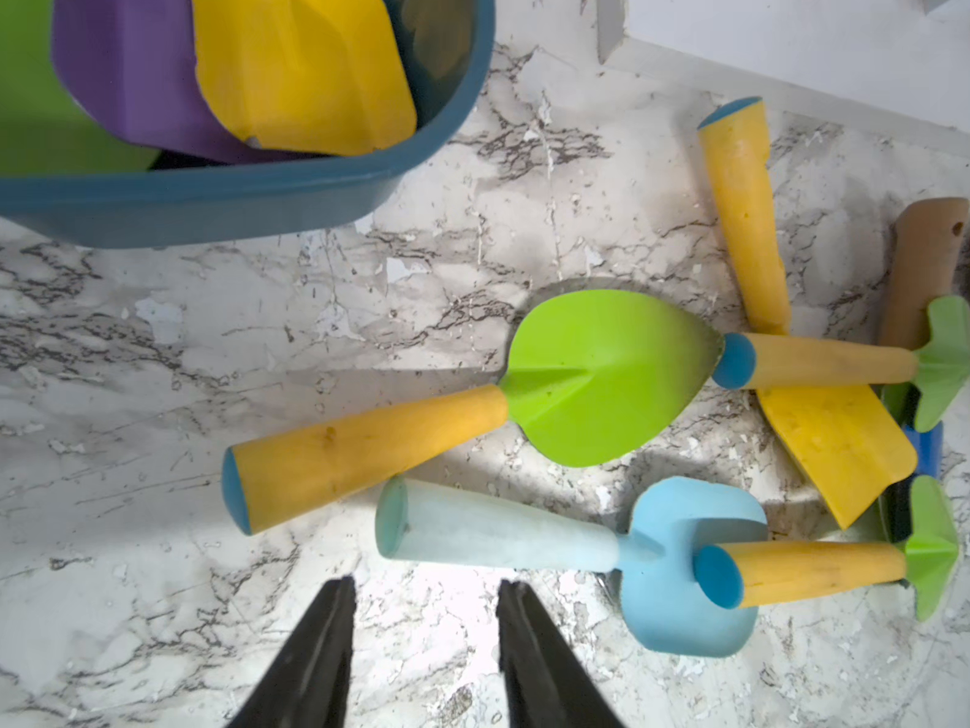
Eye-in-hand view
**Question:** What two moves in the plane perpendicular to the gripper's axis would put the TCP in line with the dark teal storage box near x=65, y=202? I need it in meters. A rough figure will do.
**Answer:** left 0.07 meters and up 0.08 meters

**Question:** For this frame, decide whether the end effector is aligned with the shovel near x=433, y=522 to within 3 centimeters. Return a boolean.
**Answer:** true

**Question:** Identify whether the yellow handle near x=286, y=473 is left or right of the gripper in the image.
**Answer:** left

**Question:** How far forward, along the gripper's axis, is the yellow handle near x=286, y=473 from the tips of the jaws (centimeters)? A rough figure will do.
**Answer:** about 3 centimeters

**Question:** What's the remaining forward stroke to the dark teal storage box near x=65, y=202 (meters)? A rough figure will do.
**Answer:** about 0.03 meters

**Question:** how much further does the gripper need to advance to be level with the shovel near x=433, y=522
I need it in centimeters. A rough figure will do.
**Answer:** about 4 centimeters

